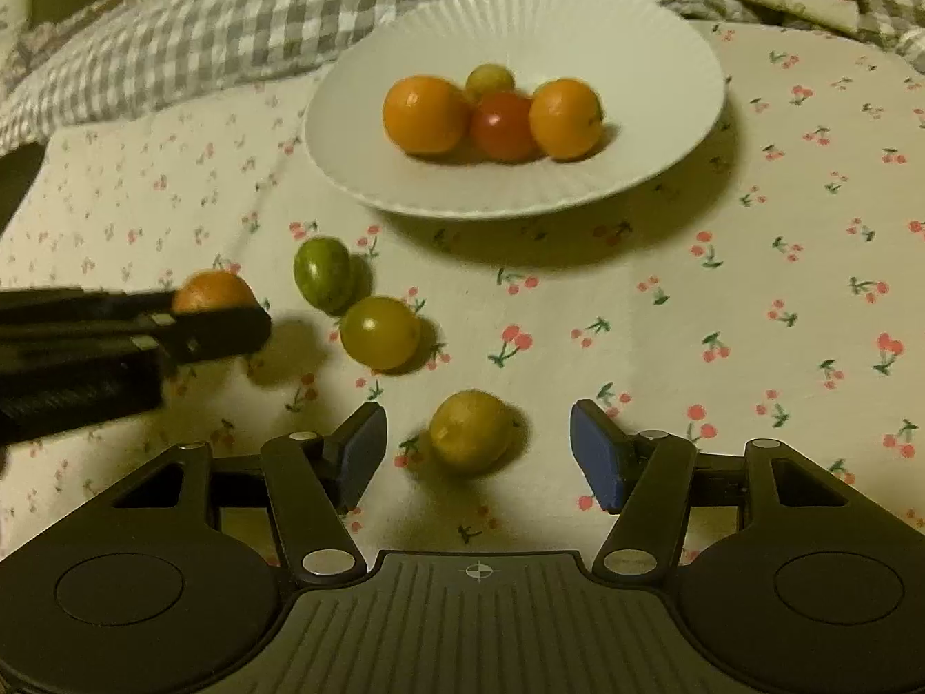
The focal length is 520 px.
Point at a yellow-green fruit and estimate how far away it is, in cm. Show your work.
Pixel: (470, 426)
Edges: (439, 406), (501, 456)
Size in pixels = sqrt((501 - 439)**2 + (456 - 406)**2) = 80 px
Real size ~ 2.7 cm
Depth = focal length * real size / size in pixels = 520 * 2.7 / 80 = 17.6 cm
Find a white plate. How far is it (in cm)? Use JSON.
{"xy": [657, 77], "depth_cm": 24.1}
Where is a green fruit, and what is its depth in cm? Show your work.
Pixel: (320, 267)
Edges: (324, 237), (324, 311)
Size in pixels = 311 - 237 = 74 px
Real size ~ 3.3 cm
Depth = focal length * real size / size in pixels = 520 * 3.3 / 74 = 23.2 cm
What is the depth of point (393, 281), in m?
0.227
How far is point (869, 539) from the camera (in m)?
0.050
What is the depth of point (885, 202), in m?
0.184
